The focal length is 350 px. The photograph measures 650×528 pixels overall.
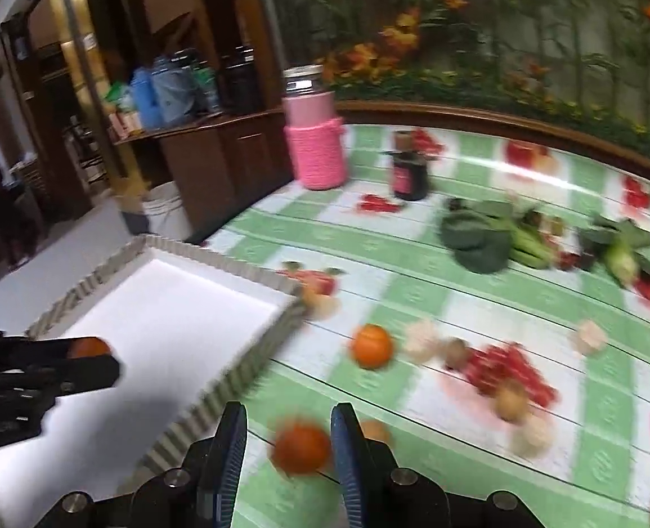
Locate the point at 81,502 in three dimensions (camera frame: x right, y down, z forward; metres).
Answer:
(-0.055, 0.053, 0.050)

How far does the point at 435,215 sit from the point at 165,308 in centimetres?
33.7

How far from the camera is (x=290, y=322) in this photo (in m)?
0.276

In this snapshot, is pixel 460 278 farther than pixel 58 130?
No

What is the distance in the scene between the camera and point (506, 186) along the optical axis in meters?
0.481

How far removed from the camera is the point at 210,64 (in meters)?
1.382

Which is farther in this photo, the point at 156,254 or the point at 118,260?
the point at 156,254

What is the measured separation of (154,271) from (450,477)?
0.358 m

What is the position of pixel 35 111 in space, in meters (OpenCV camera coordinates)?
(-2.777, -1.731, 2.334)

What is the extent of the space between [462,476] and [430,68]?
132.6 centimetres

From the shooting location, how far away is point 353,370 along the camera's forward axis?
0.814ft

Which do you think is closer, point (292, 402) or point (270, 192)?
point (292, 402)

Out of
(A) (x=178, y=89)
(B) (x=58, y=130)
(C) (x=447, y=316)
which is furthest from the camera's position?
(B) (x=58, y=130)

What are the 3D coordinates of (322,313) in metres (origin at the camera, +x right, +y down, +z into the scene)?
(-0.002, 0.043, 0.301)

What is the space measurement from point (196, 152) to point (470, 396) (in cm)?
158.0

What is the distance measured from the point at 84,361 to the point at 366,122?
1.297 metres

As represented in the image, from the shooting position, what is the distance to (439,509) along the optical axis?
62 millimetres

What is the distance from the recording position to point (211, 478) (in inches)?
2.71

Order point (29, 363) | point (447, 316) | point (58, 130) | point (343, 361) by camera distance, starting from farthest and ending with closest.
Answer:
point (58, 130), point (447, 316), point (343, 361), point (29, 363)

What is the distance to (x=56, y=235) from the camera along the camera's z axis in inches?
109.19

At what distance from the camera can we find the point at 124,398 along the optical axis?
0.755 feet

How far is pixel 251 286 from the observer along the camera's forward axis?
0.314m

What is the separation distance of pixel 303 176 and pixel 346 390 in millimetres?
363
